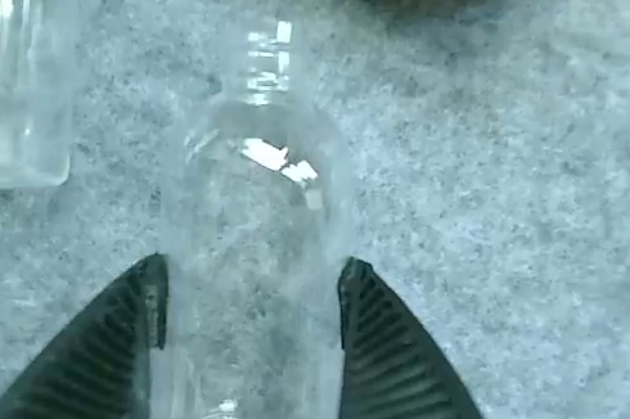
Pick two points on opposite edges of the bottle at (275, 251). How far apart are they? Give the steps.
Real span ≈ 4.0 cm
Endpoints: (165, 247), (344, 254)
Span in the image = √((344 − 165)² + (254 − 247)²) = 179 px
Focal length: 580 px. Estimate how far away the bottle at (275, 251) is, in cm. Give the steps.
Distance = focal length × real span ÷ span in the image = 580 × 4.0 ÷ 179 = 13.0 cm
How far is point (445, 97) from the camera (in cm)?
12.8
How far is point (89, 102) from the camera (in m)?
0.13
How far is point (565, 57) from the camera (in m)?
0.13
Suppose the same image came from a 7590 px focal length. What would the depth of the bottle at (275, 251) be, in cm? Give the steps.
Distance = focal length × real span ÷ span in the image = 7590 × 4.0 ÷ 179 = 169.6 cm
